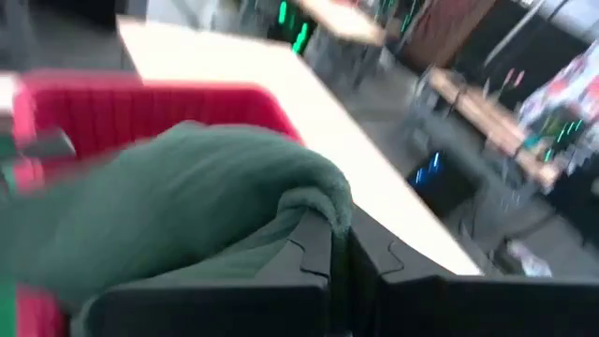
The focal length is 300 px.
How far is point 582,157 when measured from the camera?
2382mm

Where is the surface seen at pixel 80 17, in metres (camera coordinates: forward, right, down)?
(2.073, -1.522, -1.053)

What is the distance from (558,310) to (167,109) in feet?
1.975

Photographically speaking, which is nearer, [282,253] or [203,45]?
[282,253]

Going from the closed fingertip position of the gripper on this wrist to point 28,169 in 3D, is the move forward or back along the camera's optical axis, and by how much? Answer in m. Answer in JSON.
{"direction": "forward", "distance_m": 0.174}

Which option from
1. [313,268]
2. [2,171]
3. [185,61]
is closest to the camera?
[313,268]

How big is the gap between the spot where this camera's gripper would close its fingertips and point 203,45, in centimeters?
119.5

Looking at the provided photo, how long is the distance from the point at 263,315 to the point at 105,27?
107.85 inches

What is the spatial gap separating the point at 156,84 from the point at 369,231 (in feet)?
1.776

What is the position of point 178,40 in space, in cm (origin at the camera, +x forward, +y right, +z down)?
(107.8, -43.6, -46.1)

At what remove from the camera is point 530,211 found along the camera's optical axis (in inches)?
122.49

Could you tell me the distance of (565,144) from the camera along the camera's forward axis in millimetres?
2446

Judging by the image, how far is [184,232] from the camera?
116 millimetres

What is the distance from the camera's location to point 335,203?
0.311ft

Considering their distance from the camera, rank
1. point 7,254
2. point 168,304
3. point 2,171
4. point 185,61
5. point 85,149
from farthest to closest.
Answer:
point 185,61
point 85,149
point 2,171
point 7,254
point 168,304

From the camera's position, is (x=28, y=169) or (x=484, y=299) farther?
(x=28, y=169)

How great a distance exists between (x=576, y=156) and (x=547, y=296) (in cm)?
323.1

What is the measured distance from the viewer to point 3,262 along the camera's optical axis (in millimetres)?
147

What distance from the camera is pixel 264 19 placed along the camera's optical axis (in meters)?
2.880

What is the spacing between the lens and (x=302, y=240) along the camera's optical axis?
0.074 metres

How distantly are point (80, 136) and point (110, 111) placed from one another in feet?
0.226

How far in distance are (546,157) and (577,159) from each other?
209 mm

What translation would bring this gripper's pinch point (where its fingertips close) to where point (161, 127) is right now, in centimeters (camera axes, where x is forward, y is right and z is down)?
(46.7, -27.5, -9.8)

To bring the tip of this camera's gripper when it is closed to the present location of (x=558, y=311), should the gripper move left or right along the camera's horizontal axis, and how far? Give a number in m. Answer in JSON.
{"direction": "right", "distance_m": 0.019}

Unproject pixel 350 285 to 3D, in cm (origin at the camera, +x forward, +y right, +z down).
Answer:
(8.3, 1.4, 3.2)

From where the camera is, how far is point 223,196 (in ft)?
0.370

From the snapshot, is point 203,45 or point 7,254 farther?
point 203,45
